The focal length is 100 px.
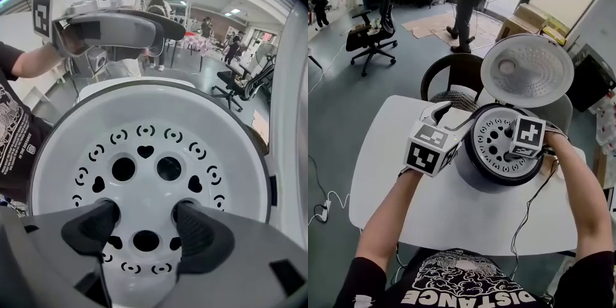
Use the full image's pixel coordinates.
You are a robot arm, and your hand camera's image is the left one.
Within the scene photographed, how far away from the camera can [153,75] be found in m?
1.790

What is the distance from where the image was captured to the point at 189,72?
1839 mm

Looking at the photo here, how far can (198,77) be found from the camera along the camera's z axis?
1.762 metres

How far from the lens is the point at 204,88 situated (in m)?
1.610

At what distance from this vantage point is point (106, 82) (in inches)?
17.37
